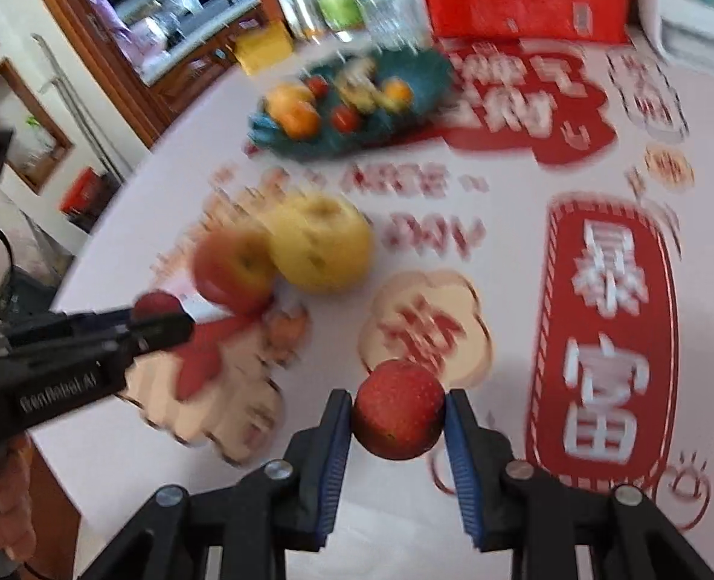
- Estimate the distance between the camera and pixel (400, 162). In centimetres, please.
- 31.3 centimeters.
- Compute the depth of the pear at (319, 240) in camera coordinates. In centimetres, please.
- 21.6 centimeters.
- Estimate the distance between the camera and the apple at (236, 266). In centimetres, please.
- 24.3 centimeters.
- If you measured from the camera, would pixel (593, 414) or pixel (593, 277) be closer?
- Pixel (593, 414).
- How much depth separates pixel (630, 311) from pixel (655, 45)? In centimetres, please.
- 11.1 centimeters.
